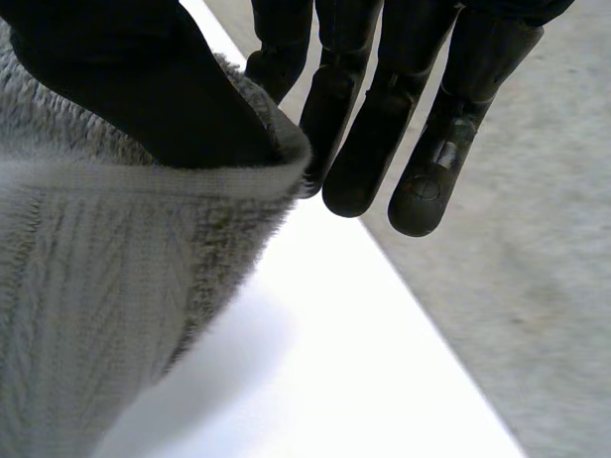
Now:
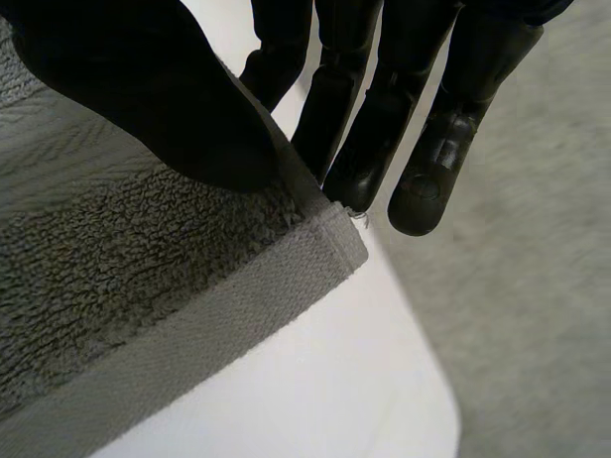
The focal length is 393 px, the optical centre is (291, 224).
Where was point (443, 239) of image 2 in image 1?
[502, 323]
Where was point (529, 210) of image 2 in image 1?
[584, 291]
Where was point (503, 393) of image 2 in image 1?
out of view
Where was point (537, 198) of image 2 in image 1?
[590, 279]
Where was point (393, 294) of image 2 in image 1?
[460, 382]
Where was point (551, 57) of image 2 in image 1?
[574, 146]
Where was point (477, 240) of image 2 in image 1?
[537, 322]
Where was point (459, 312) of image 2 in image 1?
[533, 395]
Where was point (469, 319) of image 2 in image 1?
[545, 402]
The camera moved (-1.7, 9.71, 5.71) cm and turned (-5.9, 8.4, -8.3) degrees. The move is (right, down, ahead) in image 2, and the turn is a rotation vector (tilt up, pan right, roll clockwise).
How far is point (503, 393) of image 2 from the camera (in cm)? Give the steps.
Match in image 1: out of view, so can't triangulate
Estimated depth ≈ 54.0 cm
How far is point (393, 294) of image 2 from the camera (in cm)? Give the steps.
Match in image 1: (460, 382)
Lens distortion: small
Without the rotation = (460, 382) rotated by (5.9, -8.4, 8.3) degrees = (371, 348)
Parallax in y = 348 − 294 = 54 px
Pixels from centre = 348 − 224 = 124 px
Depth = (focal length × move down − pixels from centre × move ahead) ÷ parallax = (393 × 9.71 − 124 × 5.71) ÷ 54 = (3816.03 − 708.04) ÷ 54 = 3107.99 ÷ 54 = 57.6 cm
